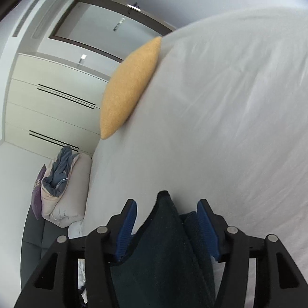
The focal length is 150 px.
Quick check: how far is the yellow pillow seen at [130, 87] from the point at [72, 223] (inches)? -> 55.2 inches.
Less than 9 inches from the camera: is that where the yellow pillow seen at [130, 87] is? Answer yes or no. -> No.
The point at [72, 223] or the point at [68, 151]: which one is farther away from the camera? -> The point at [68, 151].
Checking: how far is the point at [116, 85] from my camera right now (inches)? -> 21.8 inches.
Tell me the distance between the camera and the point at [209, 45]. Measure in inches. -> 9.9 inches.
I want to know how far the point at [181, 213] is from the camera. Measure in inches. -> 7.4 inches.
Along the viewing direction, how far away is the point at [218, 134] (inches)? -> 6.9 inches.
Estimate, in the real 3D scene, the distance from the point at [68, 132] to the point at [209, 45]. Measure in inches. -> 107.8 inches.
